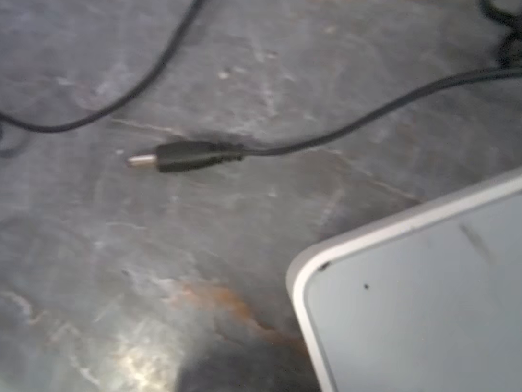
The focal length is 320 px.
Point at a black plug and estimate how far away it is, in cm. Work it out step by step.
Pixel: (178, 156)
Endpoints: (127, 162), (243, 149)
Size in the image = sqrt((243 - 127)**2 + (162 - 149)**2) = 117 px
Actual size ~ 3.7 cm
Depth = focal length * actual size / size in the image = 320 * 3.7 / 117 = 10.1 cm
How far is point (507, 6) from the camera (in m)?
0.093
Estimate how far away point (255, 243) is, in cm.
10.0
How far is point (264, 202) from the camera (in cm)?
10.0
